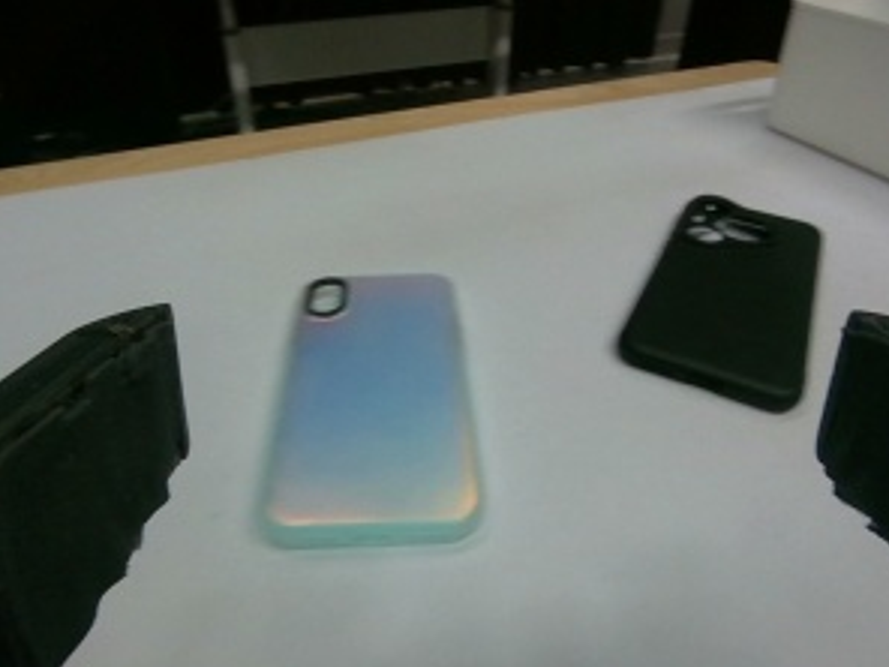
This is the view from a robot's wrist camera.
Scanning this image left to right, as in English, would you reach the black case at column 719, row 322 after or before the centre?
after
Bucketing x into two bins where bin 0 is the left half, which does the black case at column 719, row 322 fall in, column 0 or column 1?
column 1
